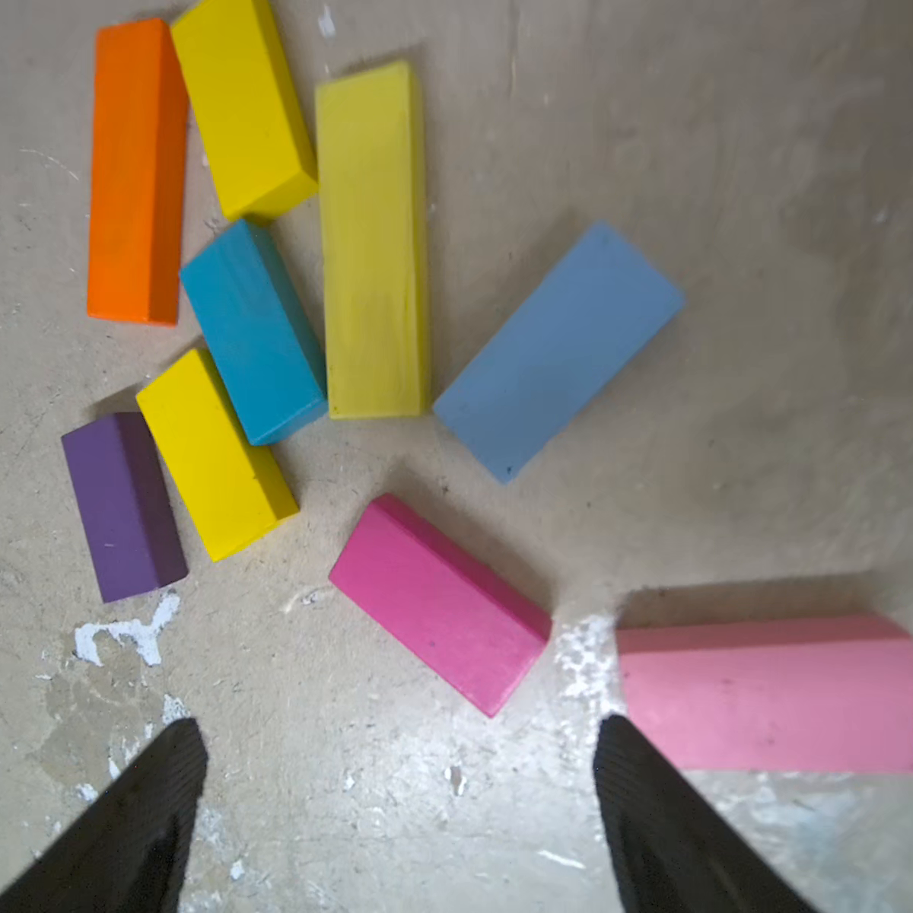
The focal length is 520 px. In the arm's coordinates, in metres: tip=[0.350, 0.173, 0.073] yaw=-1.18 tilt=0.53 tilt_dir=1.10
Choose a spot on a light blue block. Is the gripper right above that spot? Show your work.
Light blue block: pixel (602, 302)
Where the gripper would land: (462, 638)
Error right in the picture: about 0.033 m
Error up in the picture: about 0.084 m
Picture right, in the arm's axes = (cos(yaw), sin(yaw)) = (cos(-1.18), sin(-1.18)) = (0.381, -0.925)
Picture up, in the arm's axes = (-sin(yaw), cos(yaw)) = (0.925, 0.381)
Move = error right * picture right + error up * picture up = 0.033 * (0.381, -0.925) + 0.084 * (0.925, 0.381) = (0.090, 0.001) m
New position = tip + move = (0.350, 0.173) + (0.090, 0.001) = (0.440, 0.174) m
Length of the move = sqrt(0.090^2 + 0.001^2) = 0.090 m
Lined up (within 0.02 m)? 0.090 >= 0.02, so no
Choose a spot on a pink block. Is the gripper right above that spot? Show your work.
Pink block: pixel (415, 581)
Where the gripper would land: (462, 638)
Error right in the picture: about -0.014 m
Error up in the picture: about 0.014 m
Picture right, in the arm's axes = (cos(yaw), sin(yaw)) = (cos(-1.18), sin(-1.18)) = (0.381, -0.925)
Picture up, in the arm's axes = (-sin(yaw), cos(yaw)) = (0.925, 0.381)
Move = error right * picture right + error up * picture up = -0.014 * (0.381, -0.925) + 0.014 * (0.925, 0.381) = (0.008, 0.018) m
New position = tip + move = (0.350, 0.173) + (0.008, 0.018) = (0.358, 0.191) m
Length of the move = sqrt(0.008^2 + 0.018^2) = 0.01970 m
Lined up (within 0.02 m)? 0.01970 < 0.02, so yes
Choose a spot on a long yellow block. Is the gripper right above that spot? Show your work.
Long yellow block: pixel (237, 496)
Where the gripper would land: (462, 638)
Error right in the picture: about -0.074 m
Error up in the picture: about 0.034 m
Picture right, in the arm's axes = (cos(yaw), sin(yaw)) = (cos(-1.18), sin(-1.18)) = (0.381, -0.925)
Picture up, in the arm's axes = (-sin(yaw), cos(yaw)) = (0.925, 0.381)
Move = error right * picture right + error up * picture up = -0.074 * (0.381, -0.925) + 0.034 * (0.925, 0.381) = (0.003, 0.081) m
New position = tip + move = (0.350, 0.173) + (0.003, 0.081) = (0.353, 0.254) m
Length of the move = sqrt(0.003^2 + 0.081^2) = 0.081 m
Lined up (within 0.02 m)? 0.081 >= 0.02, so no
